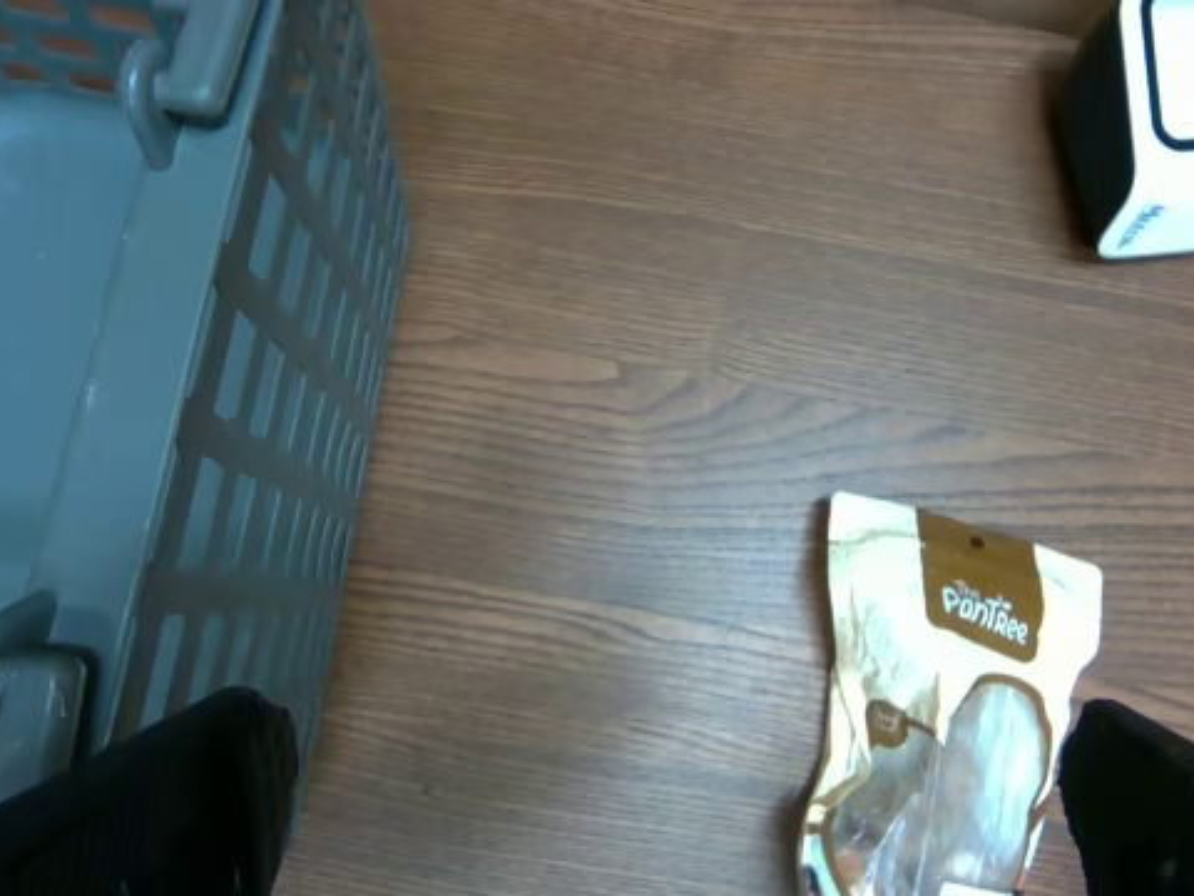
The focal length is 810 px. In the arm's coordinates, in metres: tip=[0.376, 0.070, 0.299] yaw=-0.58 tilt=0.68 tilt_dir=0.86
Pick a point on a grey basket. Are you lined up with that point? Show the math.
Grey basket: at (155, 332)
Going straight down, the gripper lands at: (603, 654)
Error right in the picture ≈ -0.092 m
Error up in the picture ≈ 0.066 m
Picture right, in the arm's axes = (cos(yaw), sin(yaw)) = (cos(-0.58), sin(-0.58)) = (0.836, -0.548)
Picture up, in the arm's axes = (-sin(yaw), cos(yaw)) = (0.548, 0.836)
Move = error right × picture right + error up × picture up = -0.092 × (0.836, -0.548) + 0.066 × (0.548, 0.836) = (-0.041, 0.106) m
Target = tip + move = (0.376, 0.070) + (-0.041, 0.106) = (0.335, 0.176) m
Distance to move = √((-0.041)² + 0.106²) = 0.114 m
Lined up (within 0.02 m)? 0.114 ≥ 0.02, so no
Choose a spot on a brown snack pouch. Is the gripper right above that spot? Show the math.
Brown snack pouch: at (968, 608)
Going straight down, the gripper lands at: (603, 654)
Error right in the picture ≈ 0.166 m
Error up in the picture ≈ 0.023 m
Picture right, in the arm's axes = (cos(yaw), sin(yaw)) = (cos(-0.58), sin(-0.58)) = (0.836, -0.548)
Picture up, in the arm's axes = (-sin(yaw), cos(yaw)) = (0.548, 0.836)
Move = error right × picture right + error up × picture up = 0.166 × (0.836, -0.548) + 0.023 × (0.548, 0.836) = (0.151, -0.072) m
Target = tip + move = (0.376, 0.070) + (0.151, -0.072) = (0.527, -0.002) m
Distance to move = √(0.151² + (-0.072)²) = 0.167 m
Lined up (within 0.02 m)? 0.167 ≥ 0.02, so no
